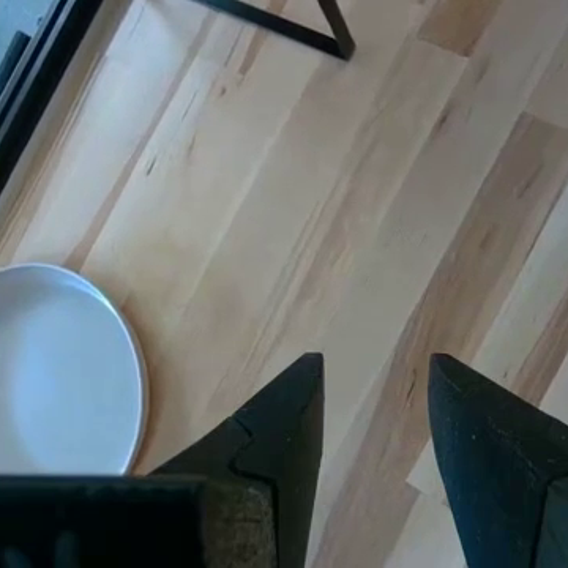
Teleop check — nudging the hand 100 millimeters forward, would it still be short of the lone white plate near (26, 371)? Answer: yes
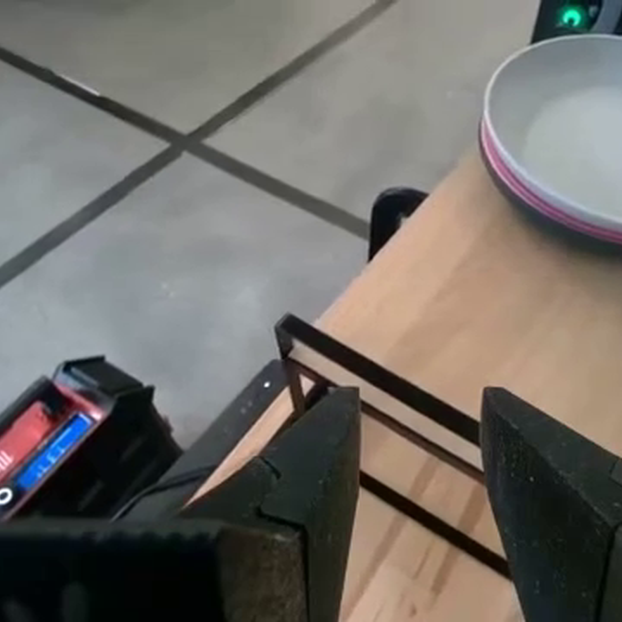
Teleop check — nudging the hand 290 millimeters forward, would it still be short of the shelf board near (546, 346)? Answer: no
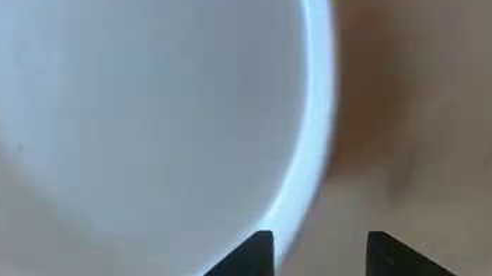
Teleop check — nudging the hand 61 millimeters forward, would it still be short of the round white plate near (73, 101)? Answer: no
